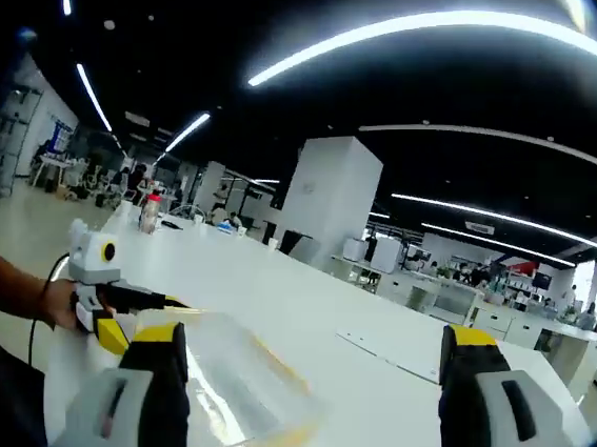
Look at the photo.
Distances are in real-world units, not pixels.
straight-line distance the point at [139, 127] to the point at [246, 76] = 4.63 m
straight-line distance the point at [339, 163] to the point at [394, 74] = 1.66 m
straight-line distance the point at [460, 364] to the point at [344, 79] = 2.85 m
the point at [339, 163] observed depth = 3.28 m
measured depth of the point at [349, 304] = 0.76 m
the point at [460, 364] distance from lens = 0.06 m
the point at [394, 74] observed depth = 1.83 m
